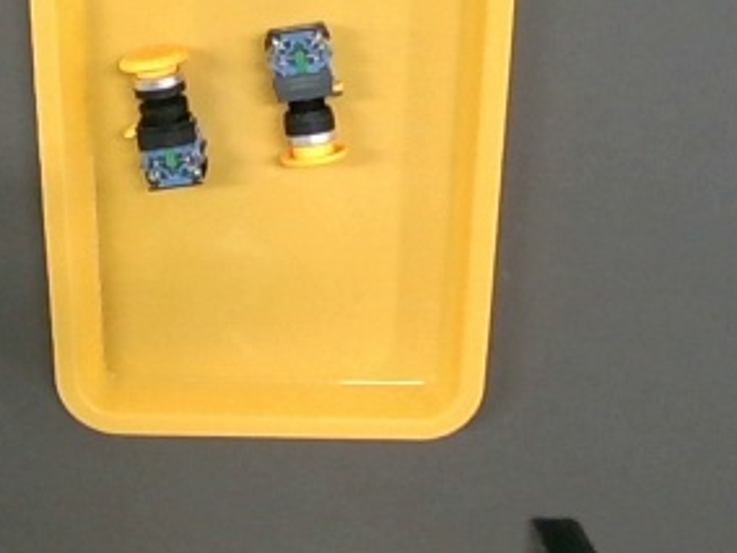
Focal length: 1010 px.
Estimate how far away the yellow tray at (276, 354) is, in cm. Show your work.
Real span: about 26.7 cm
Edge pixels: (39, 157), (501, 164)
Span in pixels = sqrt((501 - 39)^2 + (164 - 157)^2) = 462 px
Depth = focal length * real span / span in pixels = 1010 * 26.7 / 462 = 58.4 cm
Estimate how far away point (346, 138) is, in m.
0.602
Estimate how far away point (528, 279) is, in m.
0.627
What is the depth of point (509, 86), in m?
0.592
